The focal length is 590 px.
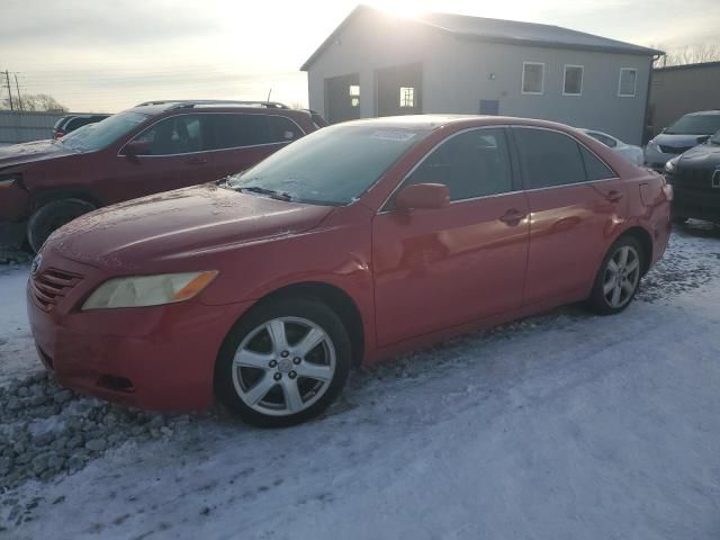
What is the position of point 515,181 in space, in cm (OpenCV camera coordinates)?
(105, -60, 397)

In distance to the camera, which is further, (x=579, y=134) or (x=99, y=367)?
(x=579, y=134)

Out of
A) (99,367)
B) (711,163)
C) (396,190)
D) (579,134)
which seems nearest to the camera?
(99,367)

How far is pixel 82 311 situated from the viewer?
107 inches

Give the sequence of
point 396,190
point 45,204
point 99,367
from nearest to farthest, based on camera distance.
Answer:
1. point 99,367
2. point 396,190
3. point 45,204

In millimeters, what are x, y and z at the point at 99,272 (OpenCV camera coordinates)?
(-1217, 13, 2740)

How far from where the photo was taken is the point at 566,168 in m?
4.33

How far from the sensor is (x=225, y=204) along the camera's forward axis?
3512 mm

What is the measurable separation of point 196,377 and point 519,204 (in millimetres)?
2342

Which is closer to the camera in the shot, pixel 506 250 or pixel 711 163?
pixel 506 250

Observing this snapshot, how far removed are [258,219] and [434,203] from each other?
969mm

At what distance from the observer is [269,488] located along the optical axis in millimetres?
2607

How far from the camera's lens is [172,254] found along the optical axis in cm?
275

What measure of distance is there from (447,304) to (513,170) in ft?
3.65

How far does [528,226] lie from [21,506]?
3.19m

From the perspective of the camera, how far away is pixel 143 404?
9.02ft

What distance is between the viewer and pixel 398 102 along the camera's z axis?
1012 inches

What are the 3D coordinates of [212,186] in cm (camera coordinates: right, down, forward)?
(-107, -60, 423)

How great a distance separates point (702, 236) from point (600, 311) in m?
4.32

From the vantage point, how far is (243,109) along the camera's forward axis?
23.9ft

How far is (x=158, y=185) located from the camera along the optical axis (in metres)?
6.70

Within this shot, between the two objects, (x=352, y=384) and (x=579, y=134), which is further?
(x=579, y=134)

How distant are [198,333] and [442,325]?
1.53 meters
